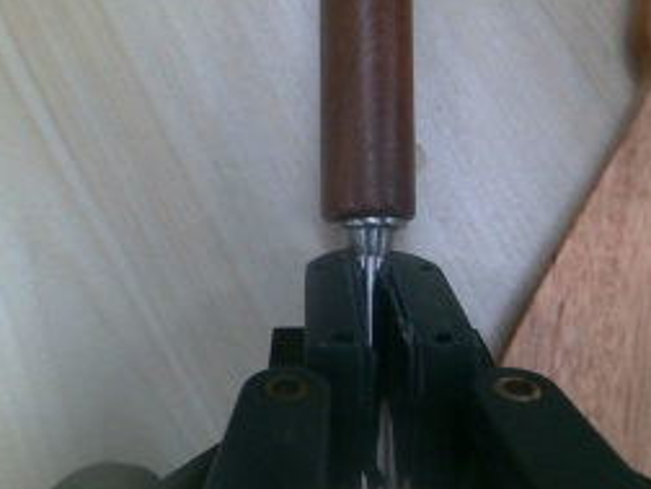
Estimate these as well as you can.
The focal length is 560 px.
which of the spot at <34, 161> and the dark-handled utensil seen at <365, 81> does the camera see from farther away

the spot at <34, 161>

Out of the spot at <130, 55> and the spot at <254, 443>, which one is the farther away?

the spot at <130, 55>

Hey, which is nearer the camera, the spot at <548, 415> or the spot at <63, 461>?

the spot at <548, 415>

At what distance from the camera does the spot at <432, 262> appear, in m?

0.104 metres

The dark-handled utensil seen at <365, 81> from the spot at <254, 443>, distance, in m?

0.058 metres

